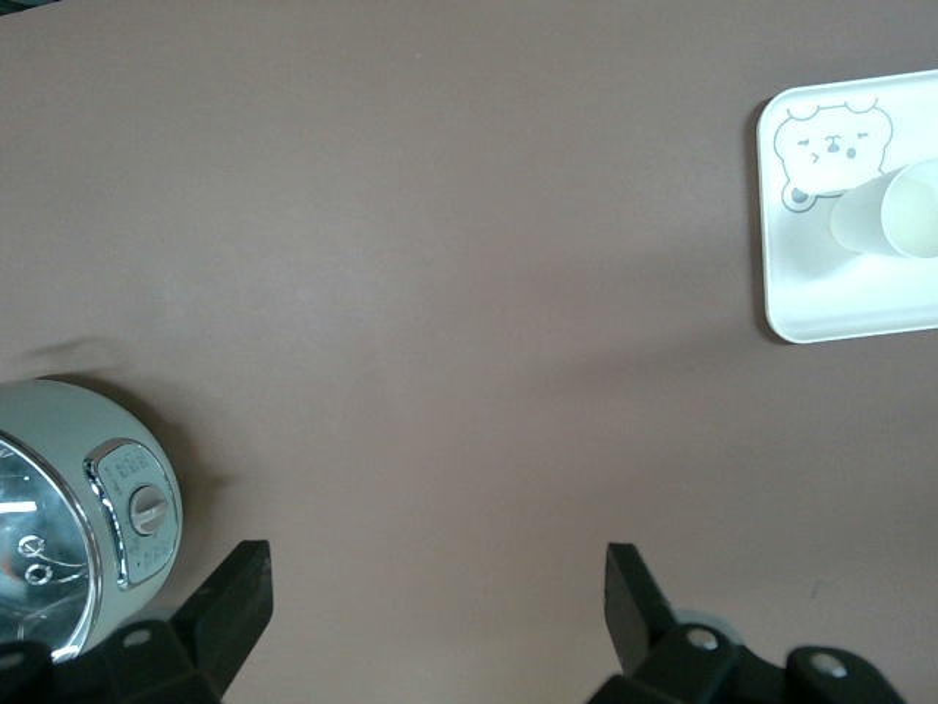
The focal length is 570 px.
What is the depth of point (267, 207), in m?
0.517
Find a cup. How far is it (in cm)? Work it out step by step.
Pixel: (887, 220)
Edge pixels: (883, 176), (883, 254)
Span in pixels = 254 − 176 = 78 px
Actual span ≈ 5.9 cm
Distance from the camera = focal length × actual span / span in pixels = 570 × 5.9 / 78 = 43.1 cm
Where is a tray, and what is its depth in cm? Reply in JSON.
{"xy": [850, 301], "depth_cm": 51.5}
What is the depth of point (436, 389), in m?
0.536
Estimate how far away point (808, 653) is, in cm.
9.9
